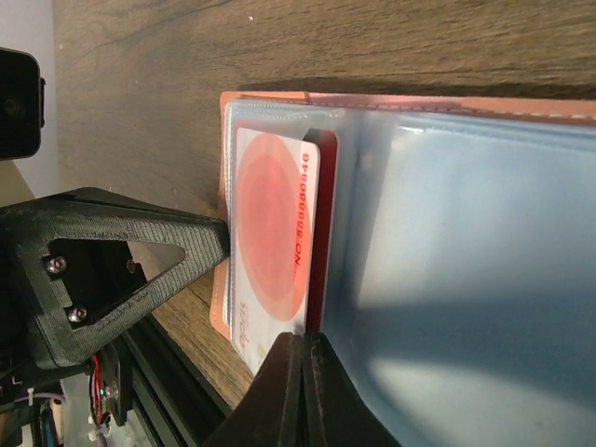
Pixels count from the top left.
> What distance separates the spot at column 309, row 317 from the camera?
about 98 millimeters
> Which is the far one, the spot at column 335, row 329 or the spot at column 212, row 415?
the spot at column 212, row 415
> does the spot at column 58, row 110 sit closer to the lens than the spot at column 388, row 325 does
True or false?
false
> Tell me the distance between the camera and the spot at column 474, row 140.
about 70 millimeters
